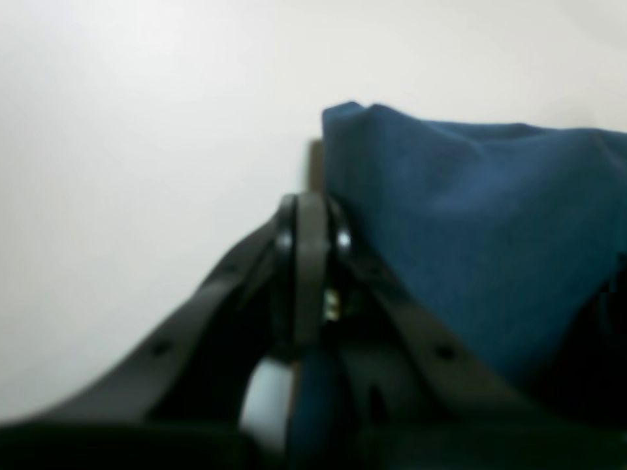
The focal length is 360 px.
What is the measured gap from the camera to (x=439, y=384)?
5.6 cm

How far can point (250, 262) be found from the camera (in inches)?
3.54

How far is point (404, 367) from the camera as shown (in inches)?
2.59

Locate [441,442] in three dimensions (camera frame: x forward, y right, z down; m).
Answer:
(0.040, 0.015, 0.024)

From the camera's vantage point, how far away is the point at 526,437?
0.135ft

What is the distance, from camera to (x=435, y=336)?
0.068 m

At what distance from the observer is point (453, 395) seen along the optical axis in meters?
0.054

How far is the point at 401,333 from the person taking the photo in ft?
0.224

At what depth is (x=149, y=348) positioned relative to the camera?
0.061m

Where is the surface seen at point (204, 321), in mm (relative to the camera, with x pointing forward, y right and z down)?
(69, -21, 17)

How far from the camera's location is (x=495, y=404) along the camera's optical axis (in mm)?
54
